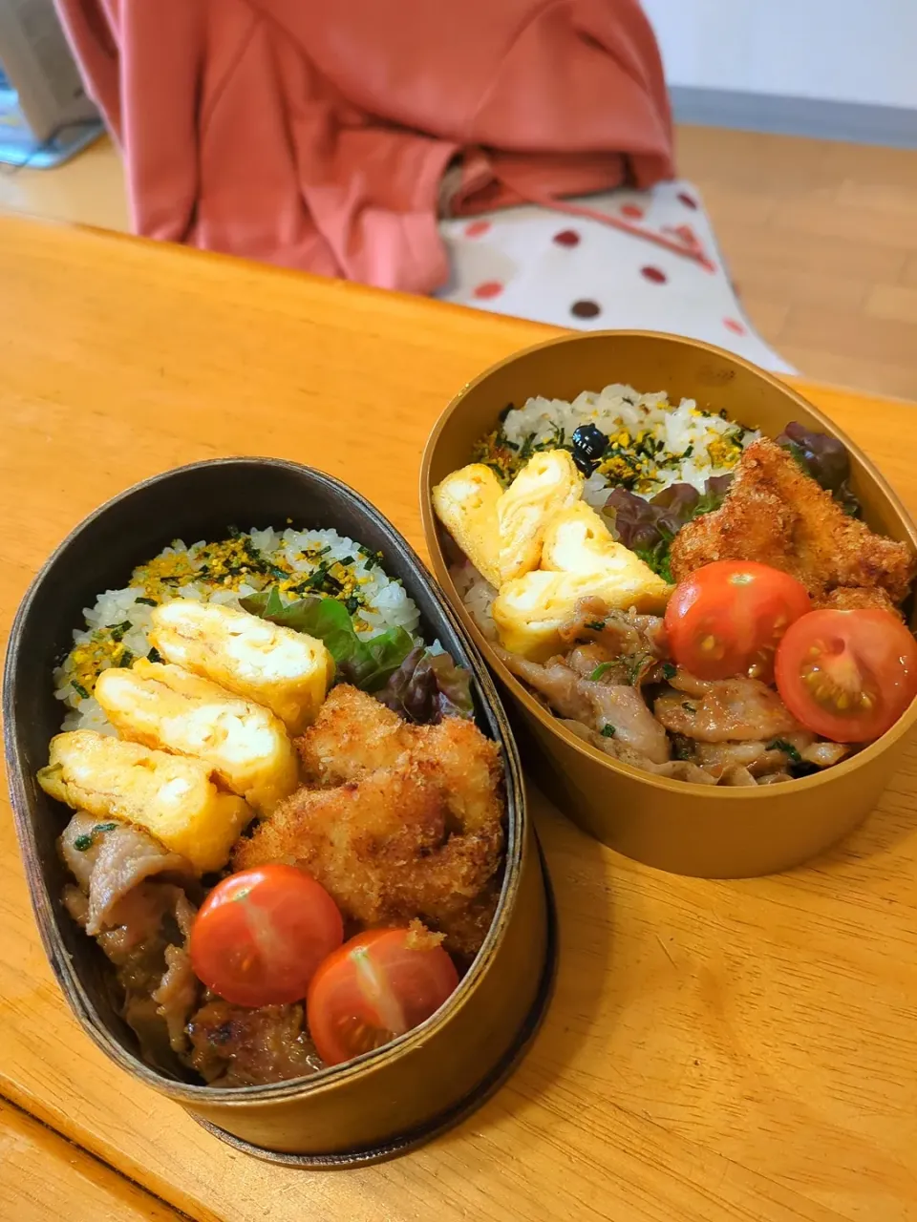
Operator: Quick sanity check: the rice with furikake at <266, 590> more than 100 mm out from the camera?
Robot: Yes
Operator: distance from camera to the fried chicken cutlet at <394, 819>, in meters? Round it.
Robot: 0.28 m
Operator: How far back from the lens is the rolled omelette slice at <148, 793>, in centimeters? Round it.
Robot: 29 cm
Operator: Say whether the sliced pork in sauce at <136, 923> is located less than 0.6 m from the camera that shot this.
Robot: Yes
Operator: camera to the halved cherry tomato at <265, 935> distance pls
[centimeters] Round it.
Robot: 27 cm
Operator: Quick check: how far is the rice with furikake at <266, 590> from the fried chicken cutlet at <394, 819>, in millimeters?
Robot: 95 mm
